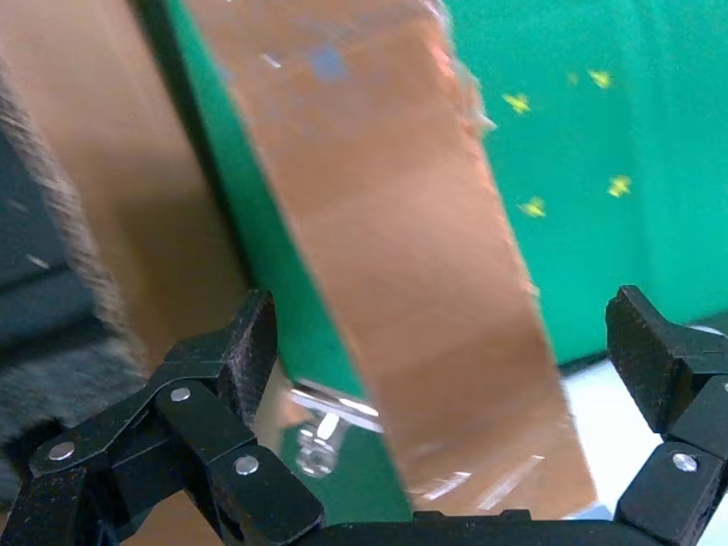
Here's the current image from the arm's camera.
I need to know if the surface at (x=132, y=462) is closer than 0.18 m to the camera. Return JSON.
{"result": true}
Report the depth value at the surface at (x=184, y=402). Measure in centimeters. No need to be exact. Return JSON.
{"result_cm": 10}
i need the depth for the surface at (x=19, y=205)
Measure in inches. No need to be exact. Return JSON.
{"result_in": 14}
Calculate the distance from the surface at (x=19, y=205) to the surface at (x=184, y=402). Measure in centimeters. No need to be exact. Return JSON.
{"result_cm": 33}
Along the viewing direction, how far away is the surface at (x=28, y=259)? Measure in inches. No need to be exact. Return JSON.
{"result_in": 14}
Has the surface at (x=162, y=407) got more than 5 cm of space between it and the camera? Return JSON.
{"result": true}
